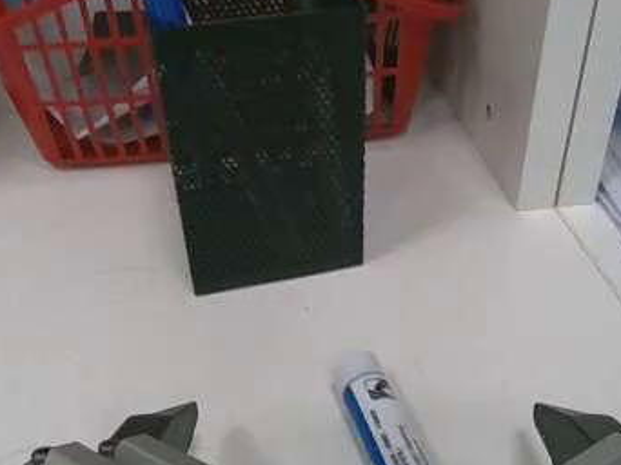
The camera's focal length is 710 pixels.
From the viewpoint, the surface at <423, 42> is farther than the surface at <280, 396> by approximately four inches.
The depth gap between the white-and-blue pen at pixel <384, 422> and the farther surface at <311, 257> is three inches.
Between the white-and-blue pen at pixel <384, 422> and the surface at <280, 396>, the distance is two inches.
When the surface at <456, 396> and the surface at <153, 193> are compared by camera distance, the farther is the surface at <153, 193>.
